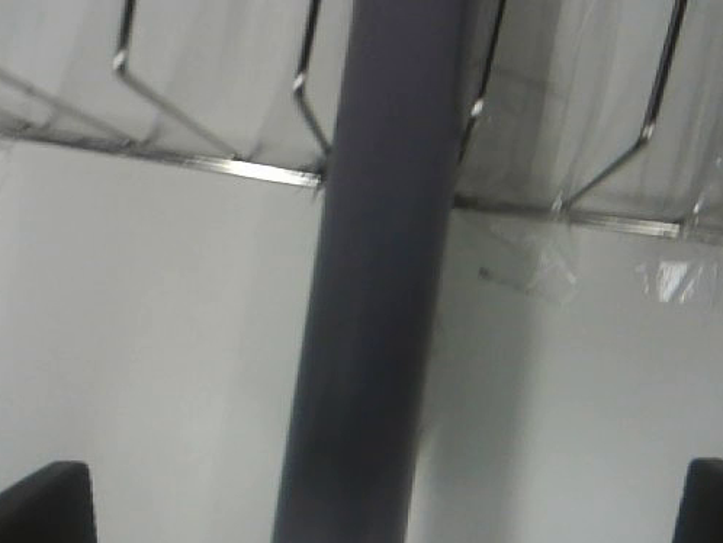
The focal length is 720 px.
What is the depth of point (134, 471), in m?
0.269
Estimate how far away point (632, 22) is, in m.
0.239
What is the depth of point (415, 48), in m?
0.163
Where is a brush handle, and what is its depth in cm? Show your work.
Pixel: (365, 363)
Edges: (304, 340), (426, 357)
Size in the image = √((426 - 304)² + (357 - 340)²) = 123 px
Physical size ≈ 2.8 cm
Distance from the camera = focal length × physical size / size in the image = 720 × 2.8 / 123 = 16.4 cm
